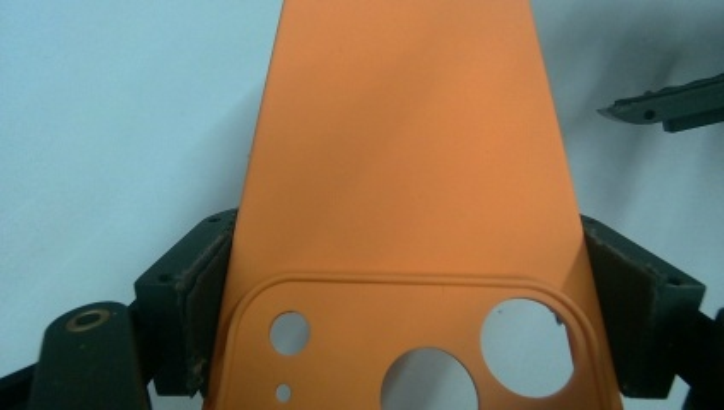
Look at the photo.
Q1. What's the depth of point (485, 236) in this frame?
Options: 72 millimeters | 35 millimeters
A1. 72 millimeters

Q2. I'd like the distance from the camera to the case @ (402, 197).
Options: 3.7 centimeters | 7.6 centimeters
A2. 7.6 centimeters

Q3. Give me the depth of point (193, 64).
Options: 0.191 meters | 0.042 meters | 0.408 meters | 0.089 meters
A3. 0.191 meters

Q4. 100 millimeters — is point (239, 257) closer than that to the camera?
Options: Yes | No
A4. Yes

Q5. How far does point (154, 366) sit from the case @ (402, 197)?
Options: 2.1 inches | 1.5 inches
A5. 2.1 inches

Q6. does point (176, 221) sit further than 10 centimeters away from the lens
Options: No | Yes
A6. Yes

